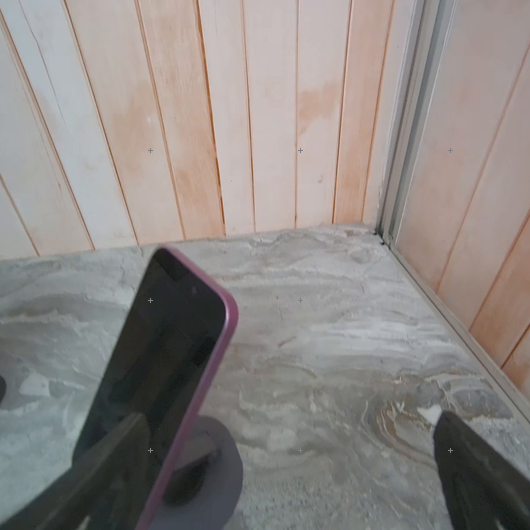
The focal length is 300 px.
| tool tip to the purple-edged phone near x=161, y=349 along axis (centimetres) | 6 |
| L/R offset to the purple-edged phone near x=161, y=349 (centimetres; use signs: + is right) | -6 |
